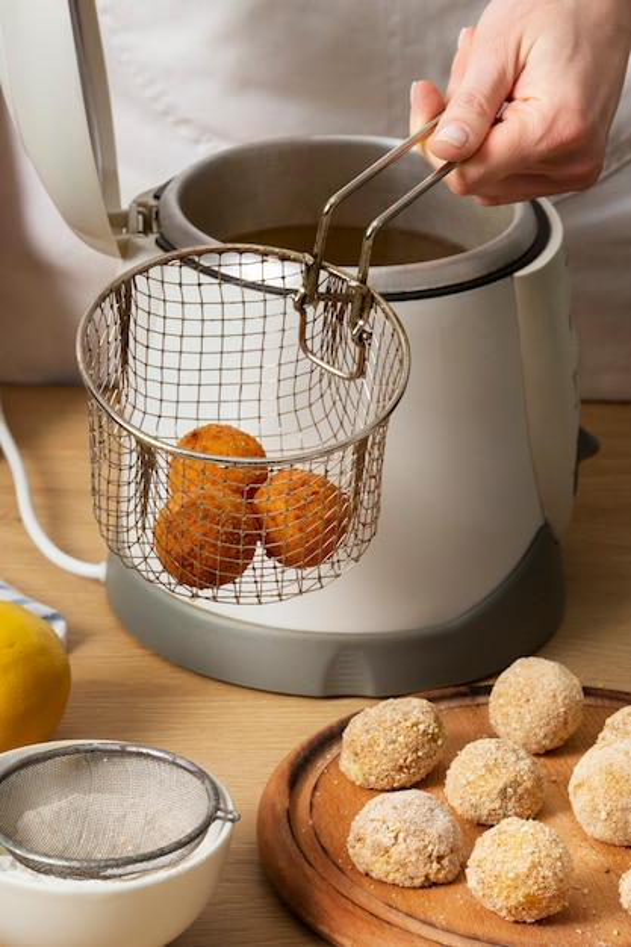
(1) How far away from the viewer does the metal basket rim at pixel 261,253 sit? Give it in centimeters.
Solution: about 95.3cm
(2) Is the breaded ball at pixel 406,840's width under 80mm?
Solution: yep
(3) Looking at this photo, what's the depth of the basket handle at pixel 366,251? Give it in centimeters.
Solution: about 89.9cm
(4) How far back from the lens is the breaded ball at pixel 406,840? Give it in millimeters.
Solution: about 880mm
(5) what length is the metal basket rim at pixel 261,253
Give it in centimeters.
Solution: about 14.6cm
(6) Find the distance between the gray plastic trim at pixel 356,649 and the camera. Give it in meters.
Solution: about 1.006m
